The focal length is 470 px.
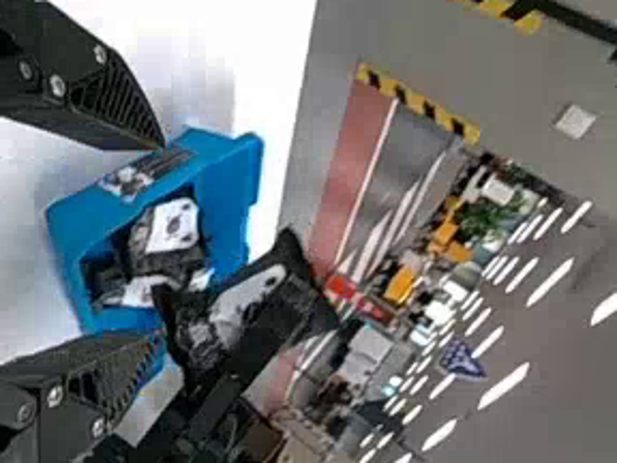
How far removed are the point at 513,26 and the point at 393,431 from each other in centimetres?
683.9

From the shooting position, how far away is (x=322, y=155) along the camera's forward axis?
3.050m

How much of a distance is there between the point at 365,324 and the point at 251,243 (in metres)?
7.231

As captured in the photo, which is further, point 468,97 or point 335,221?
point 335,221

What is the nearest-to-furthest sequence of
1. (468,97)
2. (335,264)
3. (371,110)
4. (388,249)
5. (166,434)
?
(166,434) < (468,97) < (371,110) < (335,264) < (388,249)

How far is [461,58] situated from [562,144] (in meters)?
0.646

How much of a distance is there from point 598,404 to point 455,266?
5.872 metres

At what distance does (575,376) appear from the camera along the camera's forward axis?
14.179ft

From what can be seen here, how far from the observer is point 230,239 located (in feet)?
2.038

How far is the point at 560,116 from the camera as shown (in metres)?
2.160

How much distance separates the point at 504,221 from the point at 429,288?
2269 mm

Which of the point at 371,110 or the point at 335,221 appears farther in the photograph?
the point at 335,221

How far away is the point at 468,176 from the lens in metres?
9.764

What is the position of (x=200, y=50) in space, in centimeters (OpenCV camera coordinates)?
(-10.4, -17.5, 45.1)

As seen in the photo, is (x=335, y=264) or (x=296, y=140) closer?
(x=296, y=140)

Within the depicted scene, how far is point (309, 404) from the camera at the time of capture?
300.85 inches

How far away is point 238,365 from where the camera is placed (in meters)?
0.354

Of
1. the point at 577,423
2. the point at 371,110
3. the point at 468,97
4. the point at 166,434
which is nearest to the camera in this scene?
the point at 166,434

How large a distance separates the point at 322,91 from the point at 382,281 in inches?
237.70

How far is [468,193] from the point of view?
385.87 inches

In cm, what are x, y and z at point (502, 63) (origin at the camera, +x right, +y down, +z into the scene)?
(92.4, -80.2, 219.3)

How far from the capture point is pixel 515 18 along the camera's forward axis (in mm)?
2060

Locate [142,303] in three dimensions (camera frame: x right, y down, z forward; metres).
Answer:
(-0.192, 0.084, 0.539)
